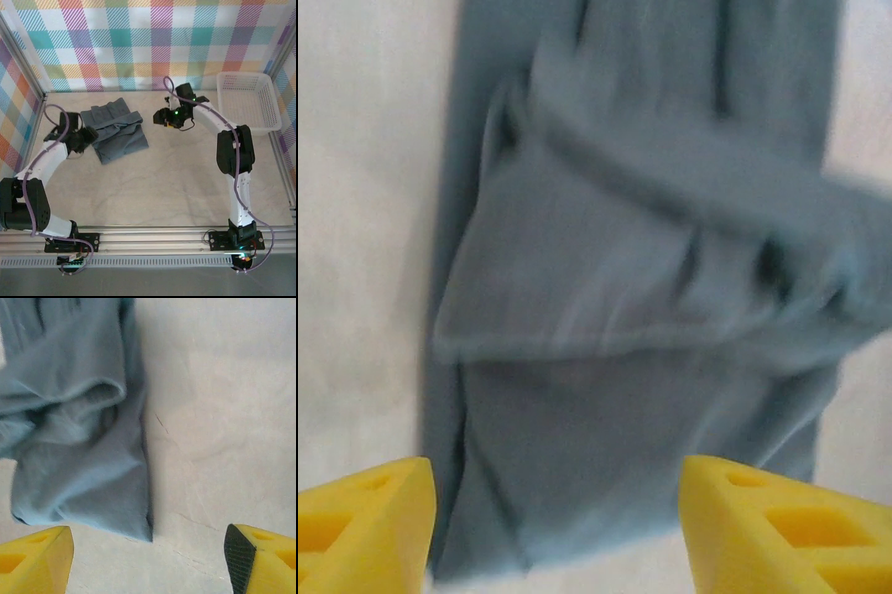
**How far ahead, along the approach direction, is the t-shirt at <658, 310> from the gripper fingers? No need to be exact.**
~11 centimeters.

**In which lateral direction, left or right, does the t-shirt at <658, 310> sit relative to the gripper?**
Right.

